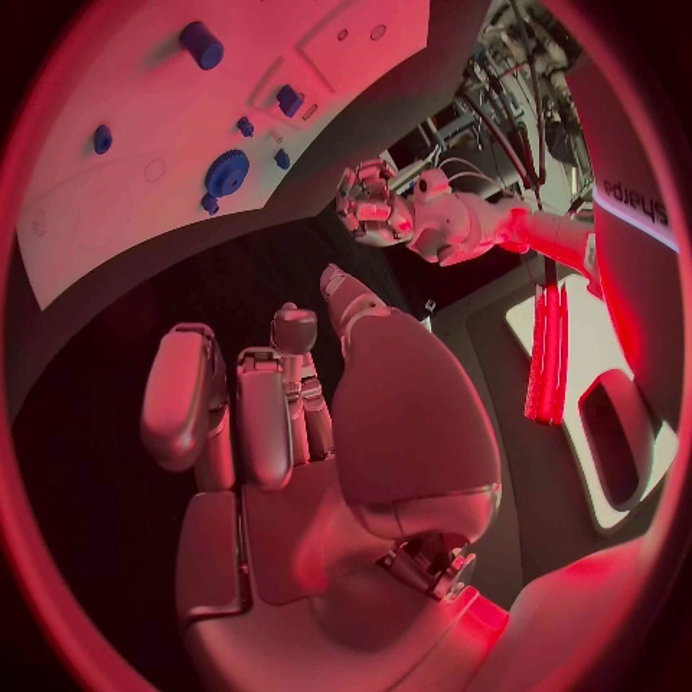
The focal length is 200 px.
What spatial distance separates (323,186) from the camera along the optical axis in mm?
515

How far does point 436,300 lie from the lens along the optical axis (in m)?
2.806

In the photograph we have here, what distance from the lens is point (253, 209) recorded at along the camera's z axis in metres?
0.346

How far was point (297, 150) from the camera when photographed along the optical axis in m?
0.267

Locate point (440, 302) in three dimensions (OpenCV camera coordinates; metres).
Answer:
(1.561, -0.557, 2.790)

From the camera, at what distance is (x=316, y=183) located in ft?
1.514

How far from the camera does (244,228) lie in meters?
0.391

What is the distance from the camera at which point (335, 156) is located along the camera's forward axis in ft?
1.240

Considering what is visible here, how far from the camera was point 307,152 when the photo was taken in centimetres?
29.3

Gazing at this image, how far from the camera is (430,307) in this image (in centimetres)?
284.9

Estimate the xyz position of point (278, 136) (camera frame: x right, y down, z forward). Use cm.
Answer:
(-8.2, -22.2, 19.1)

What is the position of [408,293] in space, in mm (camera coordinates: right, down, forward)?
(1051, -660, 2872)

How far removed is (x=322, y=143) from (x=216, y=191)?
0.727 feet

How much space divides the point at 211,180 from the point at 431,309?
3.133 metres

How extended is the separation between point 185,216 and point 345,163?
1.433ft

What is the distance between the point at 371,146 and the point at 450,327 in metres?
2.424

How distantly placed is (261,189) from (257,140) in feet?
0.401

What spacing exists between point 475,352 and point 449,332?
1.877 ft
